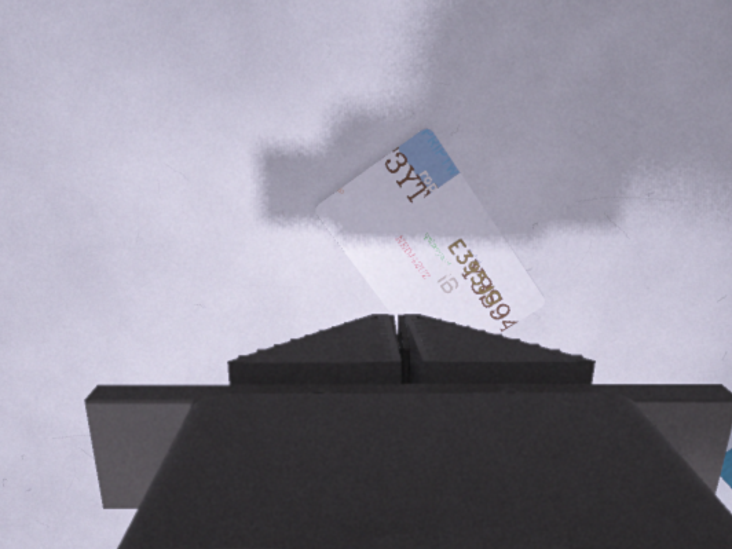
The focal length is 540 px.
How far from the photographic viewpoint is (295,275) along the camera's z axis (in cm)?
21.5

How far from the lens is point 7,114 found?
198 mm

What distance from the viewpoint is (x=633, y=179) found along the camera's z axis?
201mm

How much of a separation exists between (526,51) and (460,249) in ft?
0.249

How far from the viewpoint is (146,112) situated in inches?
7.73

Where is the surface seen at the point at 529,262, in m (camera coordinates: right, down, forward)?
(0.064, -0.005, 0.212)

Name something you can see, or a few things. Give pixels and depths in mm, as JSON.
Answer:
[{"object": "card", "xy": [429, 241], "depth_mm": 209}]

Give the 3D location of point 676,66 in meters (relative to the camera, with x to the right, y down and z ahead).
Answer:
(0.111, -0.074, 0.189)

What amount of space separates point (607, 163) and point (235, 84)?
0.462ft

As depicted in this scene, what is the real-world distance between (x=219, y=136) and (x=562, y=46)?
0.421 feet

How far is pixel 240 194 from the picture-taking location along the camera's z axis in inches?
8.09

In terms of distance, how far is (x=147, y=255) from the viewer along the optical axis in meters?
0.214

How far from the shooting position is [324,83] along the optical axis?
0.631 feet

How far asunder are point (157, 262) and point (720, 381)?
9.37 inches

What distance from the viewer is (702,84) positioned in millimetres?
190
